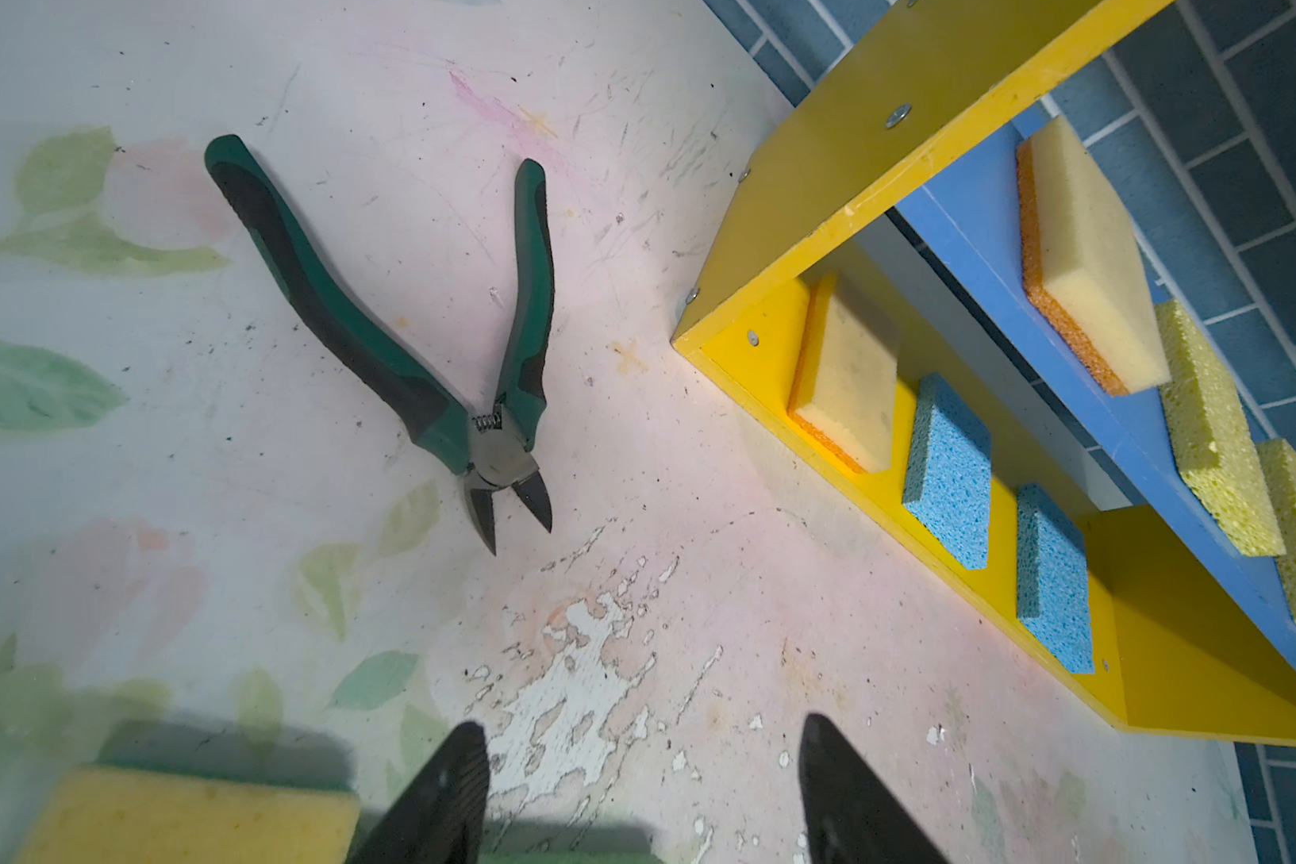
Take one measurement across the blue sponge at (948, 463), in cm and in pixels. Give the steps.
Real size ≈ 12.1 cm
Edge pixels: (944, 547), (953, 390)
Apparent size = √((953 - 944)² + (547 - 390)²) = 157 px
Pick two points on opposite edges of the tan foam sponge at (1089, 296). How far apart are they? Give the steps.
Real size ≈ 12.8 cm
Edge pixels: (1043, 128), (1116, 395)
Apparent size = √((1116 - 1043)² + (395 - 128)²) = 277 px
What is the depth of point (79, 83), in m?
0.19
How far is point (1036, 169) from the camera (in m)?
0.26
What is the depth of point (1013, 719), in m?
0.38
